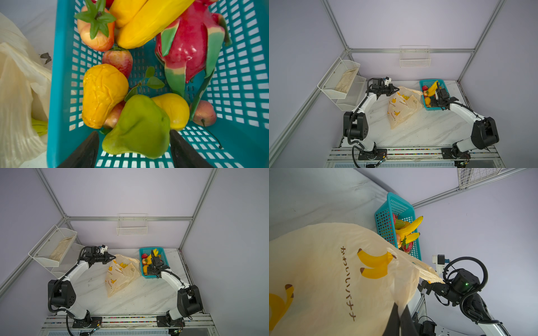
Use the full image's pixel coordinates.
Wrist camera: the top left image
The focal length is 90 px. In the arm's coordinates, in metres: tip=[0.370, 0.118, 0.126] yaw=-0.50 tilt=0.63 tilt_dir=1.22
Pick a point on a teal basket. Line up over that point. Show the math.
Teal basket: at (58, 73)
Spot straight below the gripper: (132, 133)
Error right in the picture ≈ -0.087 m
Error up in the picture ≈ 0.062 m
Picture right, in the arm's axes = (cos(yaw), sin(yaw)) = (cos(-0.50), sin(-0.50)) = (0.878, -0.479)
Picture up, in the arm's axes = (-sin(yaw), cos(yaw)) = (0.479, 0.878)
Move = error right × picture right + error up × picture up = -0.087 × (0.878, -0.479) + 0.062 × (0.479, 0.878) = (-0.047, 0.096) m
New position = tip + move = (0.370, 0.118) + (-0.047, 0.096) = (0.323, 0.214) m
Length of the move = √((-0.047)² + 0.096²) = 0.107 m
Lined up before moving (within 0.02 m)? 0.107 ≥ 0.02, so no
